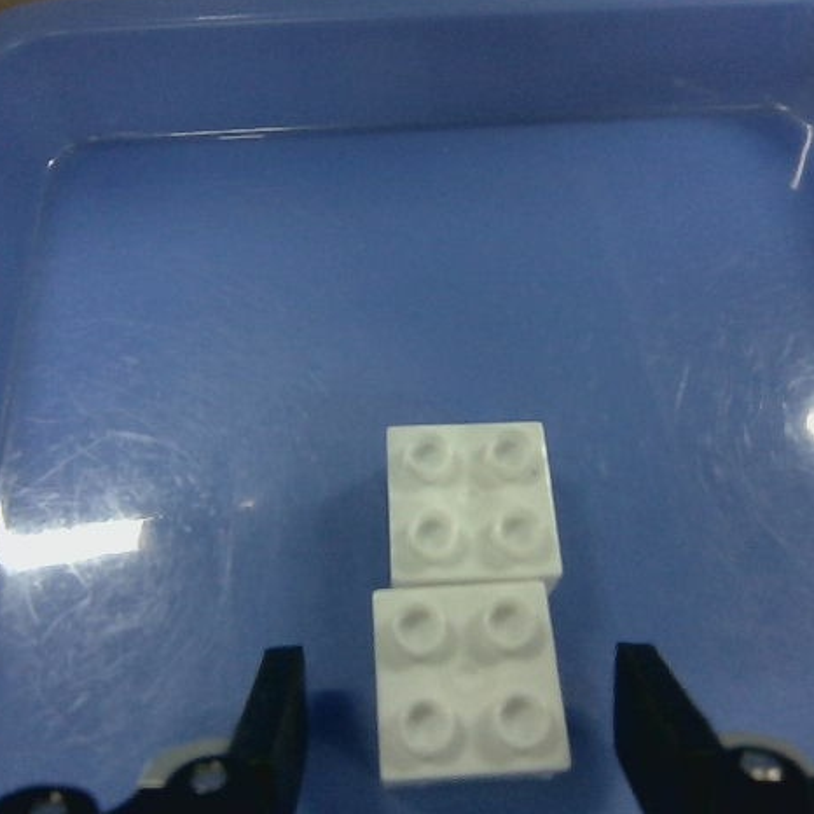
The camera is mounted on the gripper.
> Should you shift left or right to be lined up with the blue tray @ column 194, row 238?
Left.
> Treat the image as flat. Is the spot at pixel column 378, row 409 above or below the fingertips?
Above.
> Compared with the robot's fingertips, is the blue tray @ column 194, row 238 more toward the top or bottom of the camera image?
Top.
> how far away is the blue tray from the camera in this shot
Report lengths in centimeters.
Approximately 21.4 cm.
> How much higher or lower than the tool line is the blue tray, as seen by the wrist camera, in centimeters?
Up 9.5 cm.
